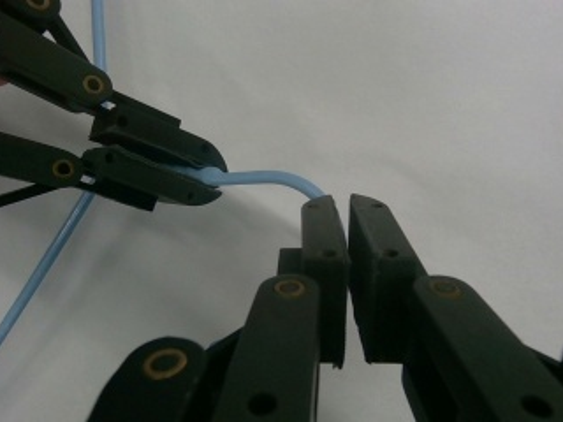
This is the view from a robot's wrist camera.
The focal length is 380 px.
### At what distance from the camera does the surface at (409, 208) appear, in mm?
164 millimeters.

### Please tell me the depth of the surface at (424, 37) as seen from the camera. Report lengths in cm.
The camera is 16.7 centimeters from the surface at (424, 37).

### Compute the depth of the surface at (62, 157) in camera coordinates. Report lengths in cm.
Somewhere near 10.6 centimeters.

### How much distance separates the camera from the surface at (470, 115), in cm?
That's 16.2 centimeters.

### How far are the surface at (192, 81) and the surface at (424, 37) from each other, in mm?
They're about 107 millimeters apart.

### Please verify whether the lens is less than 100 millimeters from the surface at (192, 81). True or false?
false

